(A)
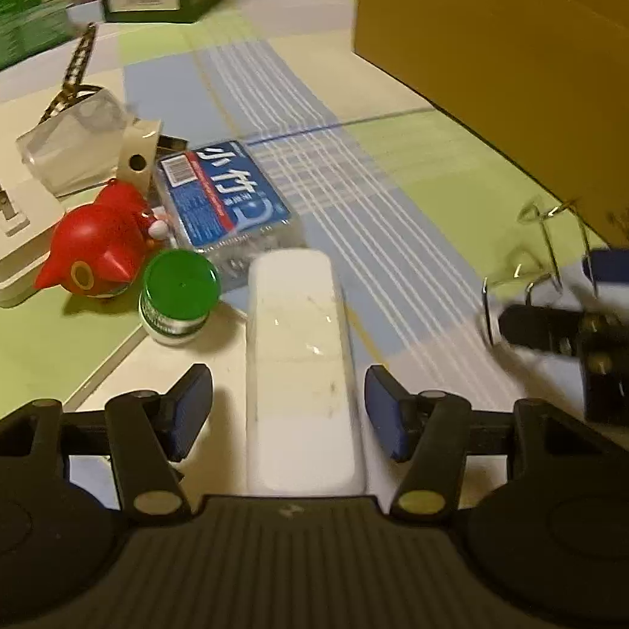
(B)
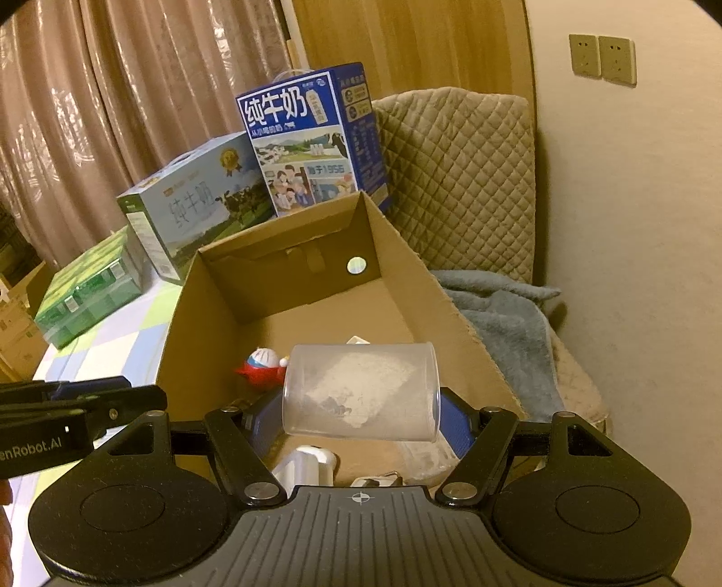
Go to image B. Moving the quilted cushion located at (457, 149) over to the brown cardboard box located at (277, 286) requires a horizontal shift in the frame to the left.
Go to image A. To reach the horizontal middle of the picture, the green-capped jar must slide right.
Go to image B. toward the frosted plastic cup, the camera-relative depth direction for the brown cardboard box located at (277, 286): closer
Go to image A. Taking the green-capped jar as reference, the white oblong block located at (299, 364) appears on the right side in the photo.
